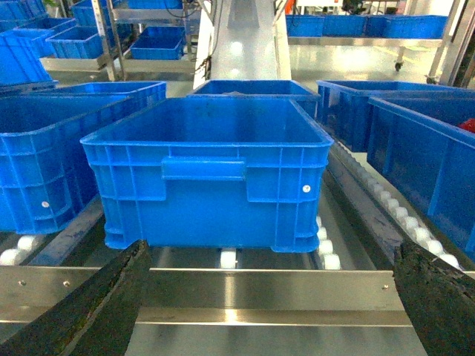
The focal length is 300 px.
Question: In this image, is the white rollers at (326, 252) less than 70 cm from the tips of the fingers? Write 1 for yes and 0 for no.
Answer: 1

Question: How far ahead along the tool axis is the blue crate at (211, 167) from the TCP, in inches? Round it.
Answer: about 10 in

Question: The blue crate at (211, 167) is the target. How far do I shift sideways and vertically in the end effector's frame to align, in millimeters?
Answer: 50 mm to the left, 89 mm down

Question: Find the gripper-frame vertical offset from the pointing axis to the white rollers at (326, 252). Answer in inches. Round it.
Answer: 10 in down

